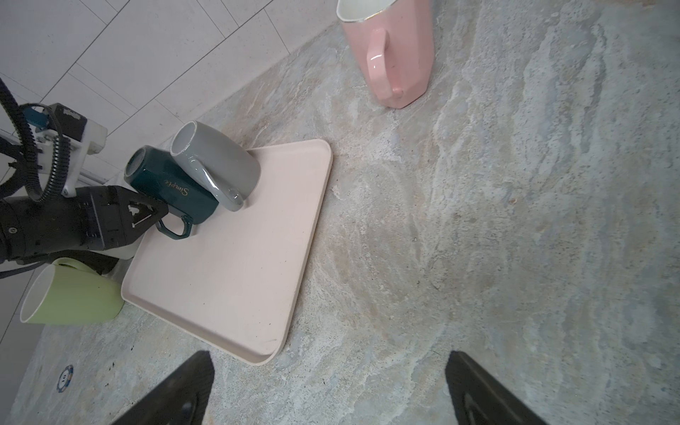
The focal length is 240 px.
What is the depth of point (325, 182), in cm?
29.6
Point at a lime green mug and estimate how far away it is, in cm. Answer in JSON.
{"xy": [72, 295], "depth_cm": 37.0}
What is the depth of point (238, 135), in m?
0.460
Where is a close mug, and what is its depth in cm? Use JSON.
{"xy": [154, 174], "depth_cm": 32.4}
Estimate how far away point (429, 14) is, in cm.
22.1
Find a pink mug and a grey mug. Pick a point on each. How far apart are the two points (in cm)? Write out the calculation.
Pink mug: pixel (388, 27), depth ≈ 20.7 cm
Grey mug: pixel (209, 155), depth ≈ 30.8 cm
Gap across the image ≈ 21.9 cm
Depth gap = 30.8 − 20.7 = 10.1 cm
Straight-line distance = √(gap across the image² + depth gap²) = √(21.9² + 10.1²) = 24.1 cm
